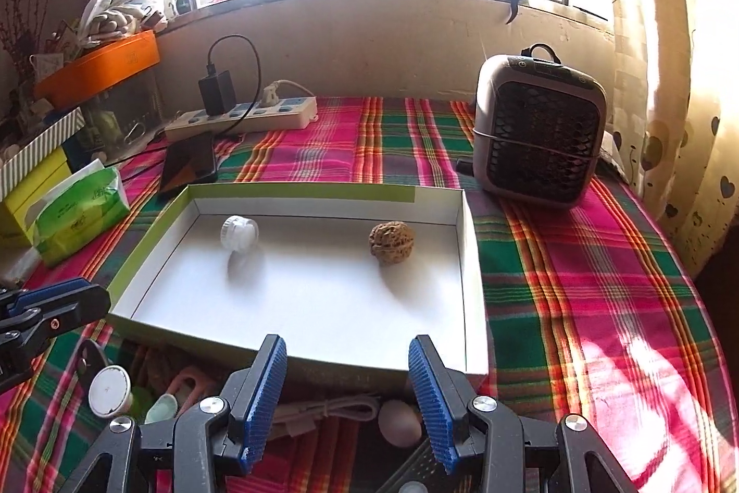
If the photo is rotated 180 degrees, on which side of the walnut does the white cap near x=110, y=391 appear, left or right?
1. left 2. right
=> 2
If the walnut slides left in the image, does the sideways gap between it and the white cap near x=110, y=391 get smaller?
1. yes 2. no
=> 1
Using screen coordinates where y increases downward, is the dy needed to move a cursor from the walnut to the white cap near x=110, y=391 negative or positive?
1. negative 2. positive
=> 2
With y growing downward, would a filter keeping objects whose y is smaller than the y of the white cap near x=110, y=391 keep the walnut?
1. no 2. yes
=> 2
